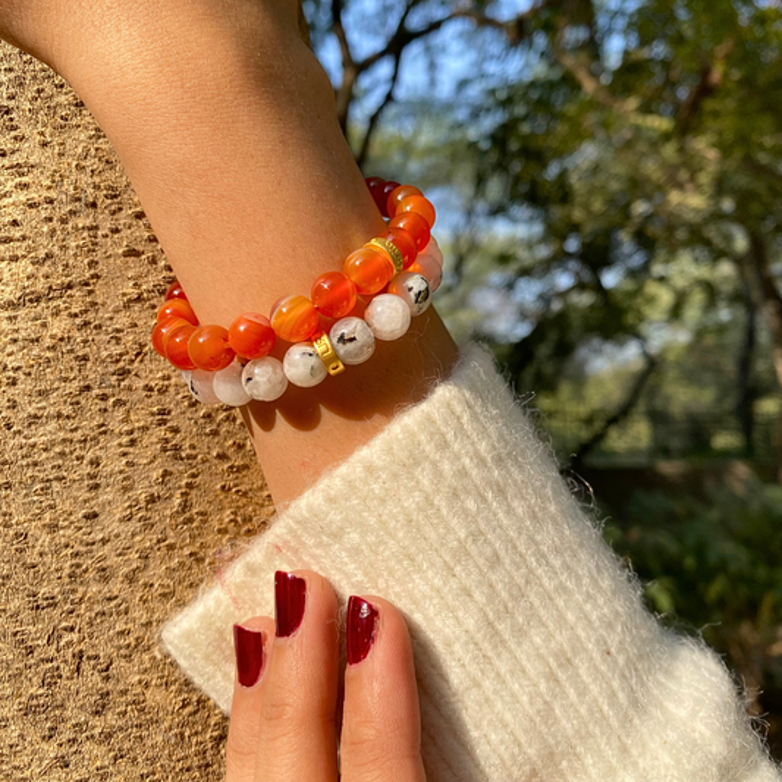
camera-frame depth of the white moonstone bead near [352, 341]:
0.23 meters.
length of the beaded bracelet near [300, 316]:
0.06 meters.
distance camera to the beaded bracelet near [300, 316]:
0.22 meters.
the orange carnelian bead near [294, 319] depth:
0.22 meters.
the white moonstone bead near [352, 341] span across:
0.01 meters.
